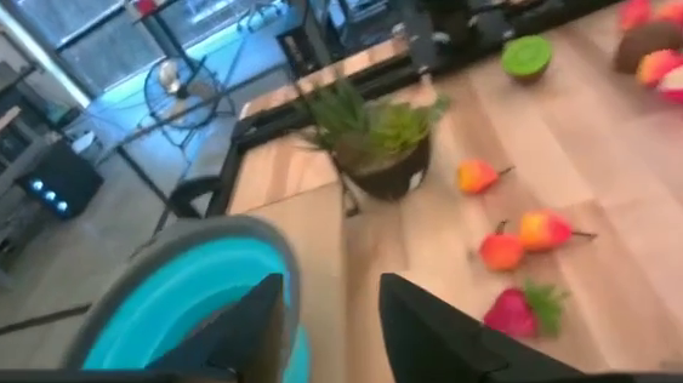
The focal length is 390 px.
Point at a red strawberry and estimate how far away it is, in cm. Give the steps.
Position in the image: (524, 313)
Opposite edges: (494, 303), (559, 316)
Size in pixels = sqrt((559 - 494)^2 + (316 - 303)^2) = 66 px
True size: about 4.2 cm
Distance = focal length * true size / size in pixels = 390 * 4.2 / 66 = 24.8 cm
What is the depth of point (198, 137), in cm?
306.5
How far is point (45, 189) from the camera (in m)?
3.010
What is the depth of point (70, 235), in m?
2.962
